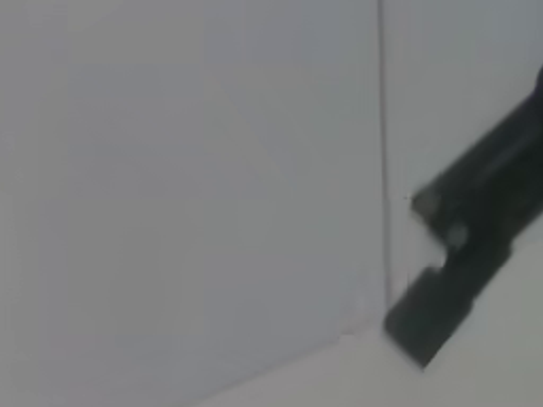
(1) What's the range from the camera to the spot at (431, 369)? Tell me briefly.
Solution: It's roughly 65.6cm from the lens.
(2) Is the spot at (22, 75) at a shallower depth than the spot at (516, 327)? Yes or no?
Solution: Yes
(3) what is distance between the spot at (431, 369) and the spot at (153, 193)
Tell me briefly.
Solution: 17.5cm or so.
